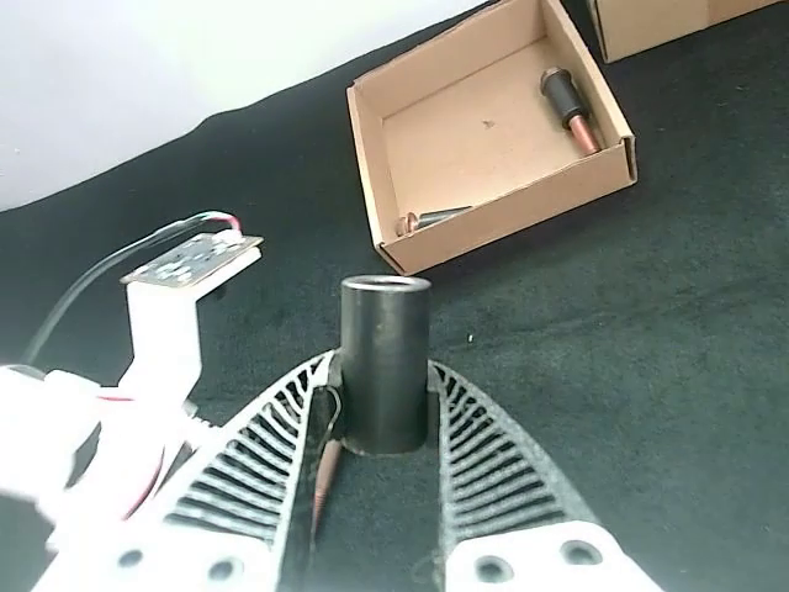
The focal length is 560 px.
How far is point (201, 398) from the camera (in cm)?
40.2
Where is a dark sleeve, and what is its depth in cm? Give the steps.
Position in the image: (386, 321)
Opposite edges: (341, 364), (426, 366)
Span in pixels = √((426 - 341)² + (366 - 364)²) = 85 px
True span ≈ 1.9 cm
Depth = focal length × true span / span in pixels = 560 × 1.9 / 85 = 12.5 cm
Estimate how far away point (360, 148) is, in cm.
37.5
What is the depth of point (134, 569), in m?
0.073
